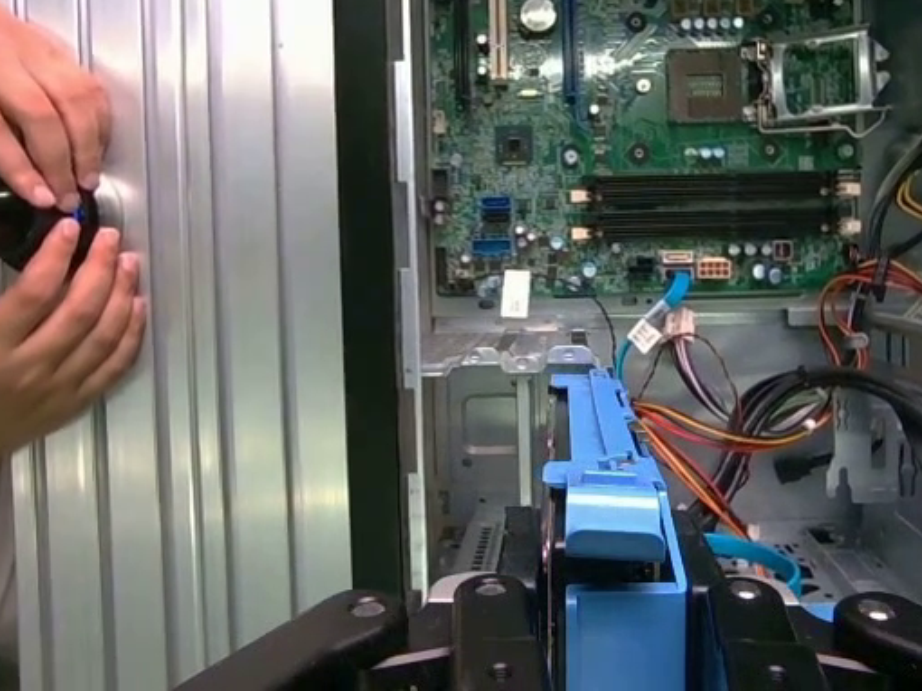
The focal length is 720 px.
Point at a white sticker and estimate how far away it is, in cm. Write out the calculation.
Position in the image: (516, 279)
Endpoints: (516, 270), (516, 317)
Apparent span = 317 - 270 = 47 px
True span ~ 2.4 cm
Distance from the camera = focal length * true span / apparent span = 720 * 2.4 / 47 = 36.8 cm
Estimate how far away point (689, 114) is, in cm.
40.6
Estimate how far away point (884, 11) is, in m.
0.39
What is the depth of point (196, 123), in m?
0.43
